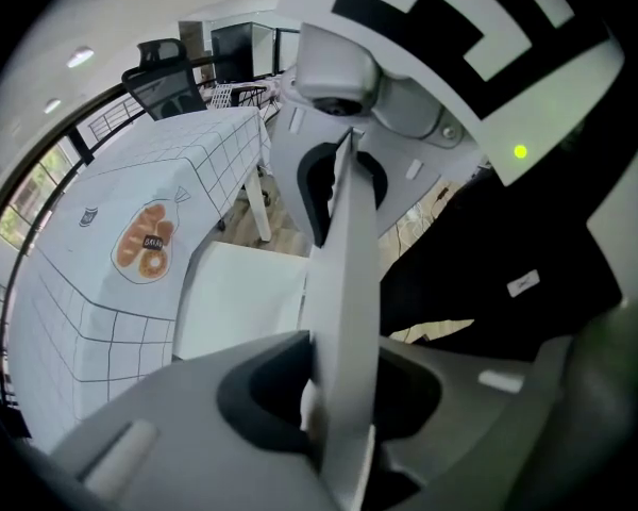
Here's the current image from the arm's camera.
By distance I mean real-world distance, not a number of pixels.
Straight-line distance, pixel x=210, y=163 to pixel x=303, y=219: 35 centimeters.
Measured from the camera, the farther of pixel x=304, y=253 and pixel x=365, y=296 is pixel x=304, y=253.
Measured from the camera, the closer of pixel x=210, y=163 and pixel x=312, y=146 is pixel x=312, y=146.
